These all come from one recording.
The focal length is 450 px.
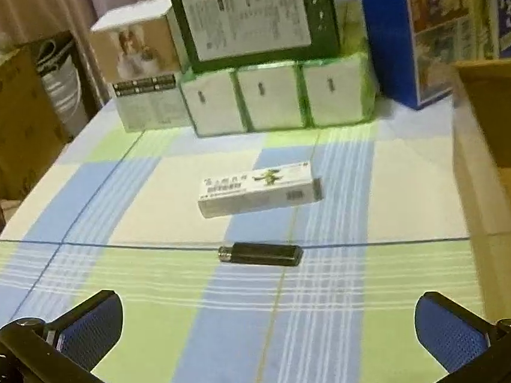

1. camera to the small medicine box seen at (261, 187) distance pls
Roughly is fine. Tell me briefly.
The camera is 47 cm from the small medicine box seen at (261, 187).
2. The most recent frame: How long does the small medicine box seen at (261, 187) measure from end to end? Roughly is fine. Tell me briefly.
About 13 cm, I think.
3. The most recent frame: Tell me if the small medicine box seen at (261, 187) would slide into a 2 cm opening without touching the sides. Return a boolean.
False
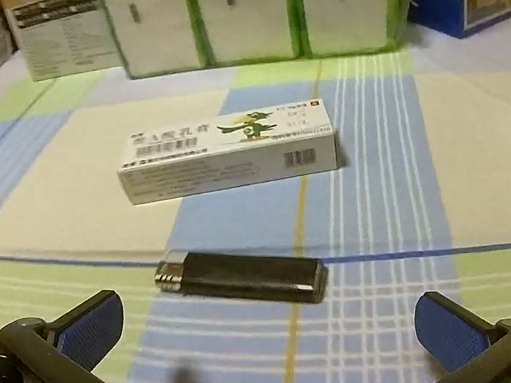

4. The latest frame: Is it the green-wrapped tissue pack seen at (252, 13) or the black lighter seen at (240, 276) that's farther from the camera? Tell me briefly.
The green-wrapped tissue pack.
